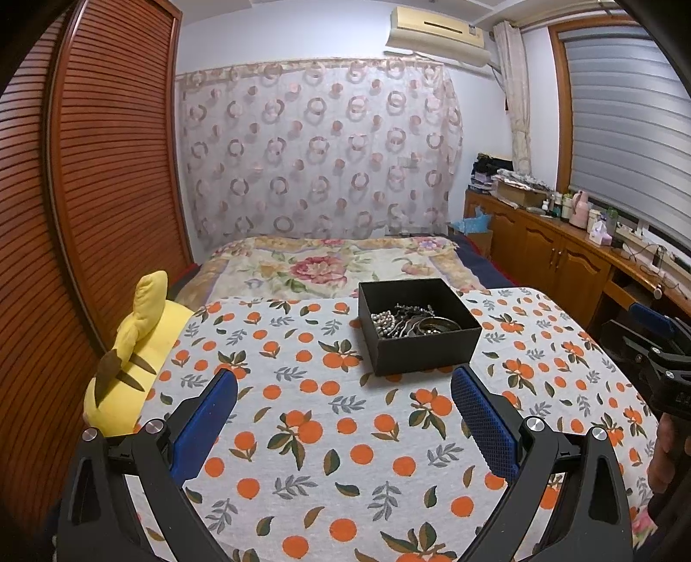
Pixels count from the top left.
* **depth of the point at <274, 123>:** 1.75 meters
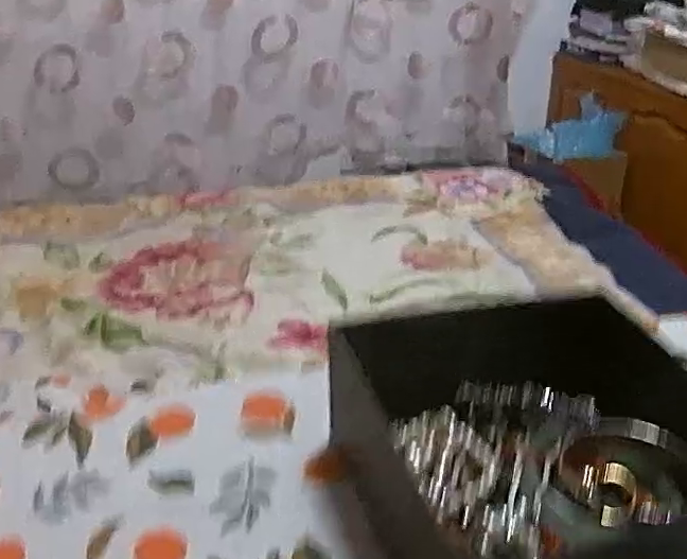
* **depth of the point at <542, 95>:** 2.25 meters
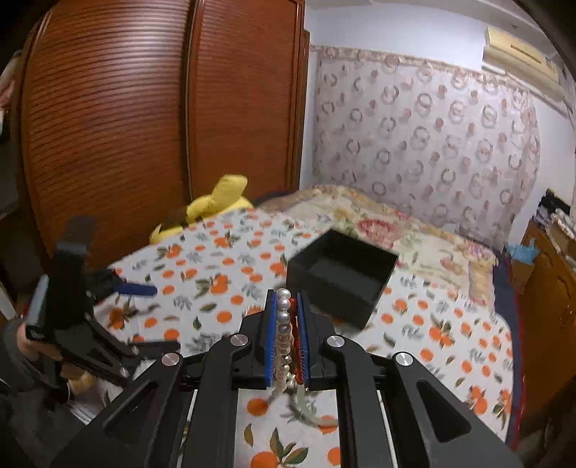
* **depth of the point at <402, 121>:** 1.58 meters
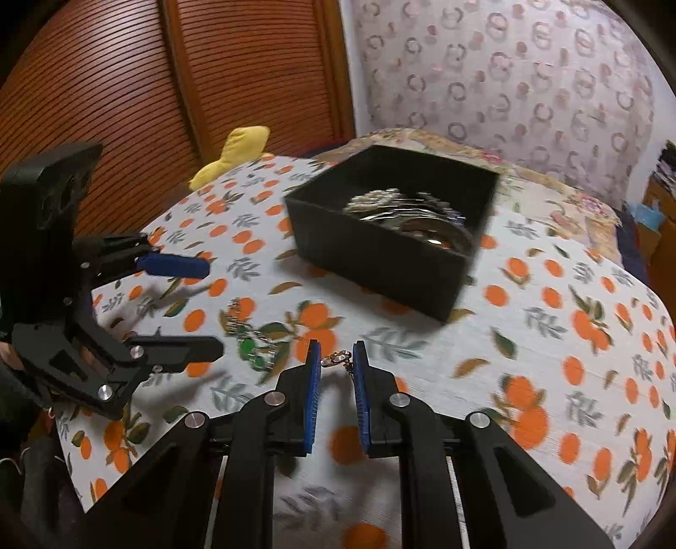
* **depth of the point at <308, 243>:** 0.19 meters
